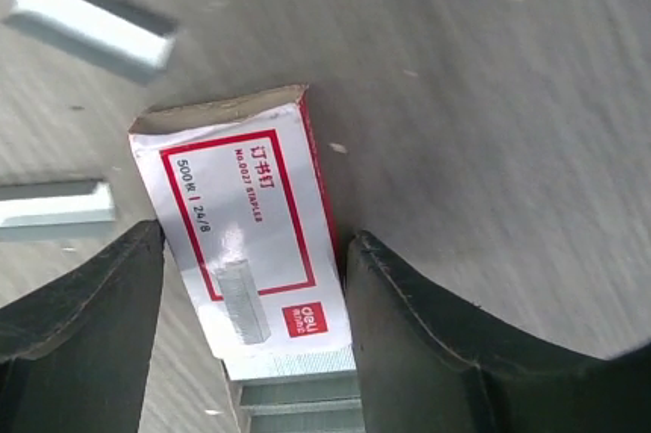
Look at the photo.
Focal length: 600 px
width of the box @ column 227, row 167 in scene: 3.8 cm
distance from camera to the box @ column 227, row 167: 13.0 cm
